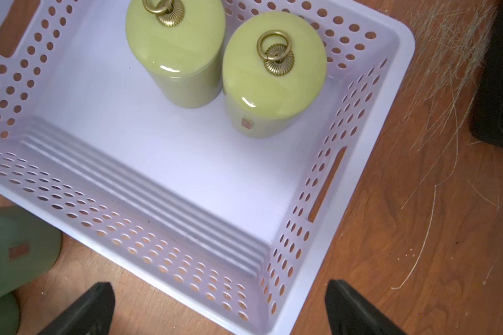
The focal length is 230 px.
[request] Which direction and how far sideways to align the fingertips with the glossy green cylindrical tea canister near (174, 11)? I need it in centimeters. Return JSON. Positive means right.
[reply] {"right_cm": -3.6}
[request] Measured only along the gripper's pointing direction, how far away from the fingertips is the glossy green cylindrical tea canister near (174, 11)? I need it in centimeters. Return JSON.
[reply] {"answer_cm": 13.2}
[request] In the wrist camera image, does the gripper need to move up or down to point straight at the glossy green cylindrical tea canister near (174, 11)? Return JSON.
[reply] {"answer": "up"}
